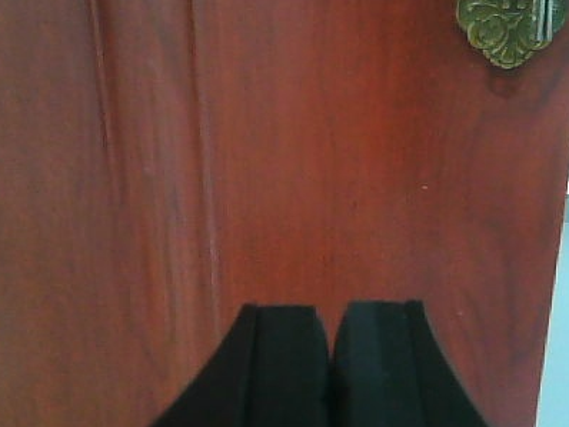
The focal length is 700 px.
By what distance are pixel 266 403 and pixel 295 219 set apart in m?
0.38

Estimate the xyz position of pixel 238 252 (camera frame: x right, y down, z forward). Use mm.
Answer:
(-29, 24, 445)

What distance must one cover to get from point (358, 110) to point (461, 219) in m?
0.10

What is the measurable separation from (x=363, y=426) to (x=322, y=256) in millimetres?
406

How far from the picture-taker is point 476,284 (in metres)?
0.48

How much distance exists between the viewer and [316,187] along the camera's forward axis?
1.514 ft

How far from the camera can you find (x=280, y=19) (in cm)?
39.3

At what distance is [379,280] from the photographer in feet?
1.61

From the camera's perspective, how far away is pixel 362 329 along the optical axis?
101mm

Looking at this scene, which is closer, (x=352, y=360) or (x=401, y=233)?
(x=352, y=360)

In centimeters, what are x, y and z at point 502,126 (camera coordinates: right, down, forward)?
(13.4, -5.4, 42.9)

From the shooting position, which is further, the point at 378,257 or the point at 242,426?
the point at 378,257

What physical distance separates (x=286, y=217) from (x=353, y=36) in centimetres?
12.4

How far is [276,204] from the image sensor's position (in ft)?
1.48

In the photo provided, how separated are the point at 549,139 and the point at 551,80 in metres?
0.04

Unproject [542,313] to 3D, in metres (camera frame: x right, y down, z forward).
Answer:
(0.178, 0.069, 0.485)

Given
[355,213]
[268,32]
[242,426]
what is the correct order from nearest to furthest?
[242,426], [268,32], [355,213]

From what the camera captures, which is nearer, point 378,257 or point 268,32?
point 268,32

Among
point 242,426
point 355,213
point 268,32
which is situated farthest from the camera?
point 355,213

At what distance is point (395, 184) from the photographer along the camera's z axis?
0.46 meters

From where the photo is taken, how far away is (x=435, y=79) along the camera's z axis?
0.42 m

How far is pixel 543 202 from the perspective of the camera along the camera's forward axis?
1.468 ft

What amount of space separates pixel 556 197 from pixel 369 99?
13.6 cm
